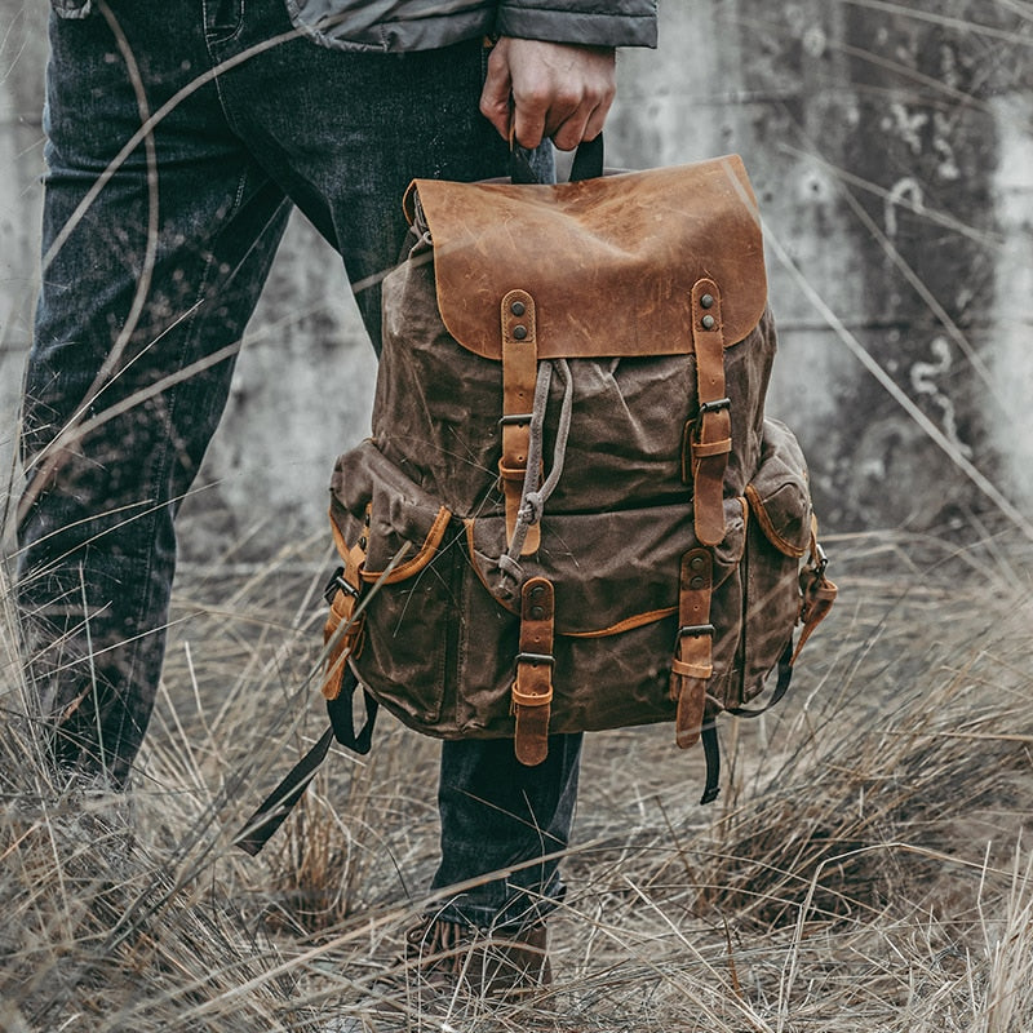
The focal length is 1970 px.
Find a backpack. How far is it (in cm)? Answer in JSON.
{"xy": [573, 470], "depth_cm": 155.8}
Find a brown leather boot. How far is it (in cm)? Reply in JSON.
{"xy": [480, 957], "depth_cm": 170.4}
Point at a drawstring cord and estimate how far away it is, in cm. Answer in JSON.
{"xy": [535, 455], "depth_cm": 152.8}
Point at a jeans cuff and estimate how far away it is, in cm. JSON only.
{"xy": [504, 908], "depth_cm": 164.9}
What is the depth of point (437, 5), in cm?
153.5
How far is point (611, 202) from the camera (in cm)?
162.1
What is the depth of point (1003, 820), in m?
1.962
